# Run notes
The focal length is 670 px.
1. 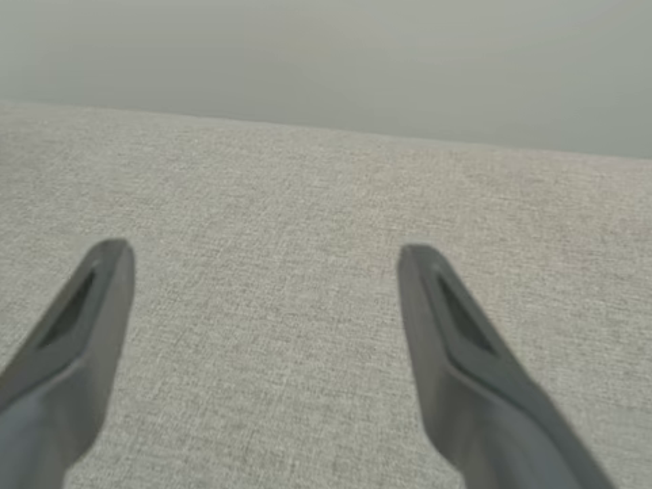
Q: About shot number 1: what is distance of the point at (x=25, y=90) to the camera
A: The depth of the point at (x=25, y=90) is 743 mm.
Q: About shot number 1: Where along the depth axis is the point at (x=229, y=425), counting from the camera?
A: The point at (x=229, y=425) is at a depth of 218 mm.
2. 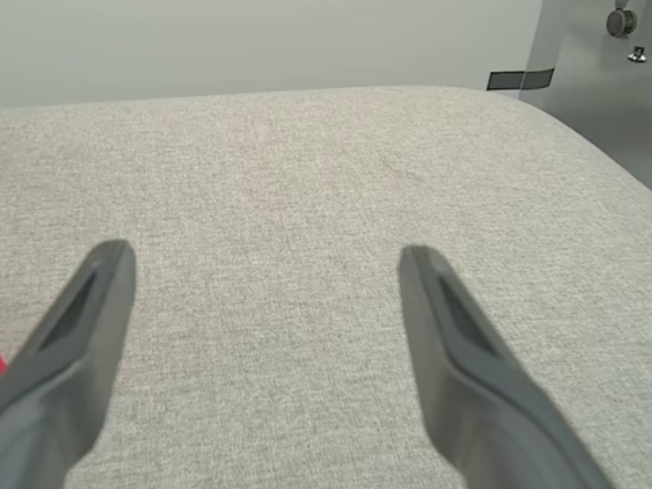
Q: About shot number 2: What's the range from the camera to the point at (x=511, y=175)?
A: The range from the camera to the point at (x=511, y=175) is 391 mm.
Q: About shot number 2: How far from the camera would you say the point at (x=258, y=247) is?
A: The range from the camera to the point at (x=258, y=247) is 303 mm.
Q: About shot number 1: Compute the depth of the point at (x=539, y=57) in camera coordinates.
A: The camera is separated from the point at (x=539, y=57) by 553 mm.
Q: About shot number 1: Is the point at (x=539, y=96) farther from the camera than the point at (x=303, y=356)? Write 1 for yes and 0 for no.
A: 1
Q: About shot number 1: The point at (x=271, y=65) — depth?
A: In camera coordinates, the point at (x=271, y=65) has a depth of 627 mm.
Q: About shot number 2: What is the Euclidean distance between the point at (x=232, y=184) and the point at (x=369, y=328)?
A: Between the point at (x=232, y=184) and the point at (x=369, y=328), the distance is 117 mm.
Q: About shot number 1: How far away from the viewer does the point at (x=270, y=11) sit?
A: Seen from the camera, the point at (x=270, y=11) lies at a depth of 597 mm.
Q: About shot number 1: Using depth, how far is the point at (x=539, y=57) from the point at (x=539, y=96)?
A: The segment joining the point at (x=539, y=57) and the point at (x=539, y=96) has a length of 35 mm.
